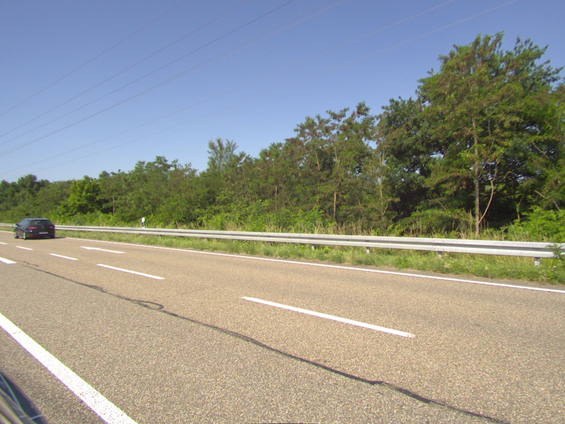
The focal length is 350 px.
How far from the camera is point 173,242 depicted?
16369 mm

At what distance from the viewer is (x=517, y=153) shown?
1809 cm

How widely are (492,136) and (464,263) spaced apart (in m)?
12.9

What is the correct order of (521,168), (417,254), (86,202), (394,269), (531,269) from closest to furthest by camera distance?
(531,269), (394,269), (417,254), (521,168), (86,202)

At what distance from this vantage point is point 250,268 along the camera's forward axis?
9687mm

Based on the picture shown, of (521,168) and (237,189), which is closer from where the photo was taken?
(521,168)

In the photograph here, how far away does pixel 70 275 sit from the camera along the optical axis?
29.5 ft

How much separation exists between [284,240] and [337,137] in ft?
40.6

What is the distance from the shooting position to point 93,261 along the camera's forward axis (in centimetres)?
1200

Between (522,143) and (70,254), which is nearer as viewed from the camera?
(70,254)

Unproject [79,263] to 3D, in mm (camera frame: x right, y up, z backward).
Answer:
(-6454, -1600, -11324)

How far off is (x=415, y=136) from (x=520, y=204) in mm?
7154

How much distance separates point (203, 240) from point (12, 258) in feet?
22.9

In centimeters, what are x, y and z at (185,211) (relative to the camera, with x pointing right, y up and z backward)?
(-801, 3, -2924)

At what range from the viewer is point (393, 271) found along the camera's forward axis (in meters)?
8.57

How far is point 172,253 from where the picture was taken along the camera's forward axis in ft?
45.0

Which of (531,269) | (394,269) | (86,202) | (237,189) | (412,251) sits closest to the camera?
(531,269)

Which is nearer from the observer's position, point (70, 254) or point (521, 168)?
point (70, 254)

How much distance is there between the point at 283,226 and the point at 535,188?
15.5m

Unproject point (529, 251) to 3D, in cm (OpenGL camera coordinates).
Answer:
(520, -81, -735)

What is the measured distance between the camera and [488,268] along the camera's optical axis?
7.58 m

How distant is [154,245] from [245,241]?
19.5 feet

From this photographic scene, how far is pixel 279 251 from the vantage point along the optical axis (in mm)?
11877
